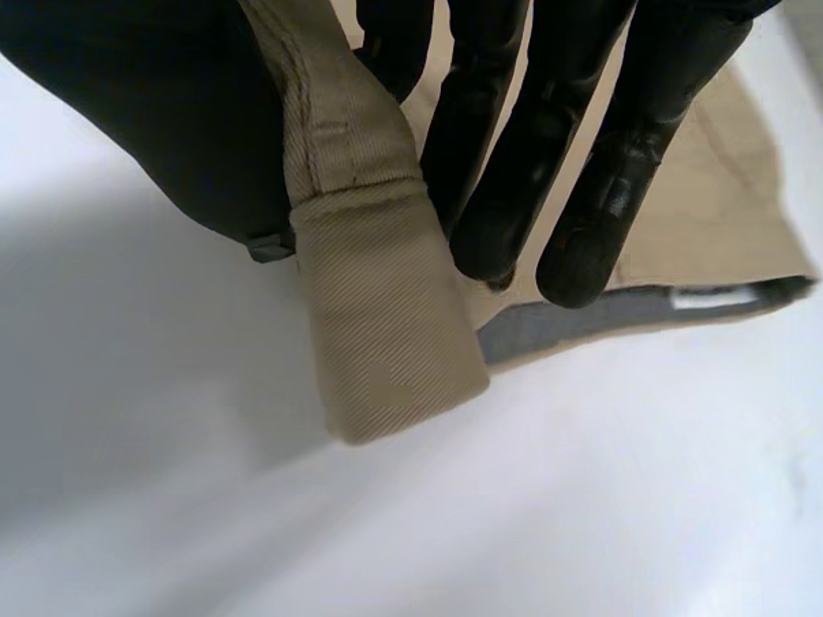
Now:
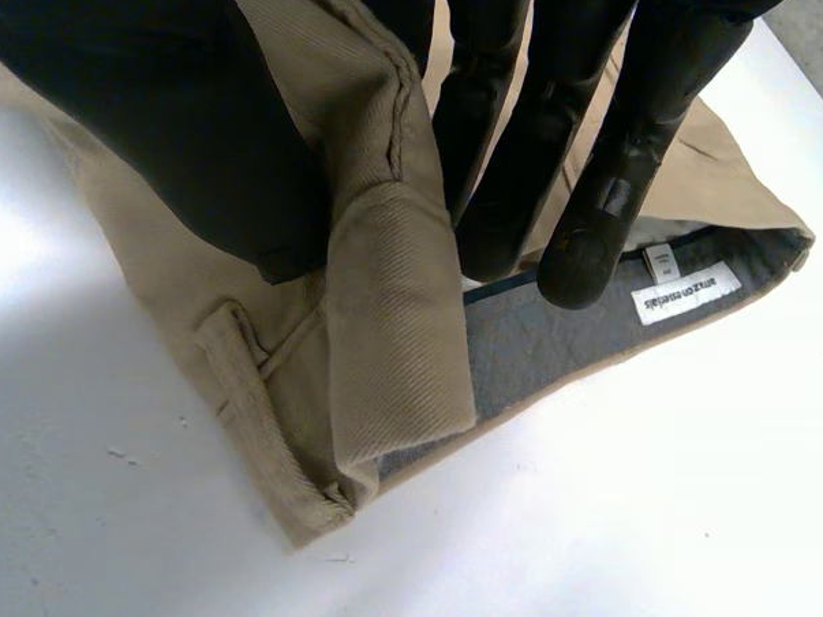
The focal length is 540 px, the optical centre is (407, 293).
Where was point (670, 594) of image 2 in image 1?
out of view
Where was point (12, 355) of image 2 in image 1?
out of view
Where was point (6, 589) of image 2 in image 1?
out of view
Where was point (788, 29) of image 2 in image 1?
out of view
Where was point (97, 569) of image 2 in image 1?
out of view
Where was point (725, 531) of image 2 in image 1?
out of view
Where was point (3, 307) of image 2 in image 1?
out of view
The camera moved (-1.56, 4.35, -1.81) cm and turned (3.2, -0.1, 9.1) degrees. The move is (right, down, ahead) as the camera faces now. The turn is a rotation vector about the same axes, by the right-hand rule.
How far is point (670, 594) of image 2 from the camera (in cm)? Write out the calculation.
Match in image 1: out of view, so can't triangulate
Depth ≈ 19.7 cm
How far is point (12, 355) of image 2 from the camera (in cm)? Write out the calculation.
Match in image 1: out of view, so can't triangulate
Depth ≈ 12.8 cm
